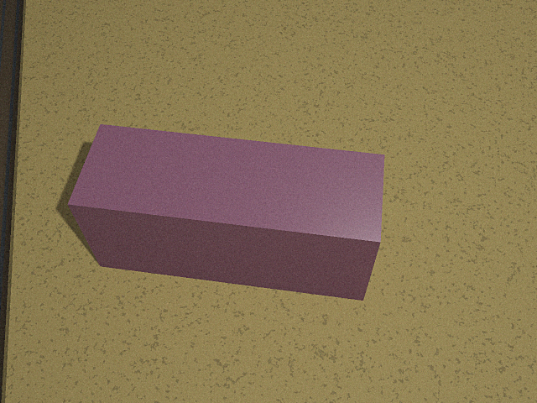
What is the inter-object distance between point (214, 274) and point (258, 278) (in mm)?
16

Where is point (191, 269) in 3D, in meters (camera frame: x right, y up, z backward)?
(-0.027, -0.024, -0.208)

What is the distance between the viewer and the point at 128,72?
10.79 inches

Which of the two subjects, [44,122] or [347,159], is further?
[44,122]

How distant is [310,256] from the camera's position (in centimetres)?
18.7

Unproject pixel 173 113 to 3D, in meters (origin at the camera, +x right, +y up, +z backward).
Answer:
(-0.042, 0.039, -0.259)

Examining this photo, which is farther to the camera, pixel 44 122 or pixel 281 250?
pixel 44 122

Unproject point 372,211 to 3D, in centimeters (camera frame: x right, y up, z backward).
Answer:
(3.2, -0.3, -18.0)

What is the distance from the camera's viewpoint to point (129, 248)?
201mm

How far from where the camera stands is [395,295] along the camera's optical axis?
20.9 cm

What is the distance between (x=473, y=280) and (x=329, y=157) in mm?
72

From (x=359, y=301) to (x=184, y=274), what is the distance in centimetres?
6.4

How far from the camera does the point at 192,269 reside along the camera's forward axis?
0.207 m

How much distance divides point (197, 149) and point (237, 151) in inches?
0.53

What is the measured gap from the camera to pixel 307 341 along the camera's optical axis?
0.656 ft

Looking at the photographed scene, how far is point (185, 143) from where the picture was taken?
0.643 feet

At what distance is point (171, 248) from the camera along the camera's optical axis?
0.196 m

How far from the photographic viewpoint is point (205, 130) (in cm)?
25.3

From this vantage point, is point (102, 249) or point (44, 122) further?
point (44, 122)

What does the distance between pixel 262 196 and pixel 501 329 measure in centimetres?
9.6

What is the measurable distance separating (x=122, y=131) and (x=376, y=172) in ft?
0.283
